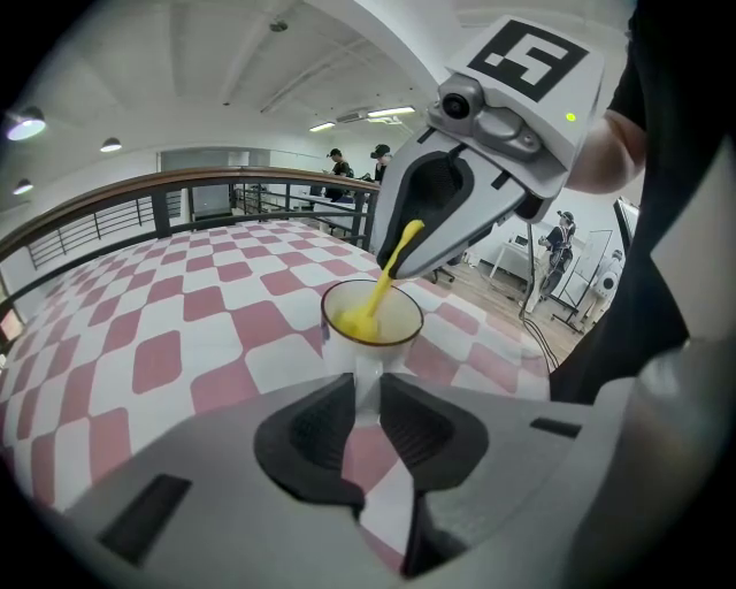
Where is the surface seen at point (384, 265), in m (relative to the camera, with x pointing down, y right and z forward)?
(-0.020, 0.015, 0.127)

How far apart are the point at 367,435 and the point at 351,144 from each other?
21.105 feet

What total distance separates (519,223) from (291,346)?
4.510m

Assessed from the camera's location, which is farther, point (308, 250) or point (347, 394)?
point (308, 250)

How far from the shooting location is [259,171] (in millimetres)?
606

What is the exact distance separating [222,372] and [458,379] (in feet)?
0.872

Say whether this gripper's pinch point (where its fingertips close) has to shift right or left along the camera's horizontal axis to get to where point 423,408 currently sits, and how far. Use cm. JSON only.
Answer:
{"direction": "right", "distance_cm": 2.0}

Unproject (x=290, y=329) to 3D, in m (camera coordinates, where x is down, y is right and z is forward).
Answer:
(0.049, -0.095, 0.210)

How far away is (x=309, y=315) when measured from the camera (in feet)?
0.786

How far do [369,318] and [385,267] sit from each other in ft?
0.146

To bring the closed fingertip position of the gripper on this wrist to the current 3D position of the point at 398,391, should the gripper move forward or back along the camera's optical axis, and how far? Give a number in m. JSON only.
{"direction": "back", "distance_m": 0.021}

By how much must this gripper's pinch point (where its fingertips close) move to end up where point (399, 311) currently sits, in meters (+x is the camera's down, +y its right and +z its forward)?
(-0.037, 0.022, 0.038)

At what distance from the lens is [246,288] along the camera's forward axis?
0.864 ft

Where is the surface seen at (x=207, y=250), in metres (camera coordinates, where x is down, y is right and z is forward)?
(-0.109, -0.413, 0.360)

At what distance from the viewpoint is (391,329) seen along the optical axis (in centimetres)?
14.6

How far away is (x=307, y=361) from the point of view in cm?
17.6

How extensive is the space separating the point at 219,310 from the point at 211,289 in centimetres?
6.8

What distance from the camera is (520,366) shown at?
0.696ft

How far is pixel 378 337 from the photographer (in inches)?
5.60

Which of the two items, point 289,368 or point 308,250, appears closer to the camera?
point 289,368

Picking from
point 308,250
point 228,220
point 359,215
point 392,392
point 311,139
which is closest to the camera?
point 392,392

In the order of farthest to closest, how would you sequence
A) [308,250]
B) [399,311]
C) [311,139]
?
[311,139], [308,250], [399,311]

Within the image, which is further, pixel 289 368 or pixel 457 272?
pixel 457 272

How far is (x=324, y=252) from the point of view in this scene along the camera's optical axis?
17.99 inches

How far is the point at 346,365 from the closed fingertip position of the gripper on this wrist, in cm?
2.2

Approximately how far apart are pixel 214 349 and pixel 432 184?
0.894 feet

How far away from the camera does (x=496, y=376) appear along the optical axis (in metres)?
0.194
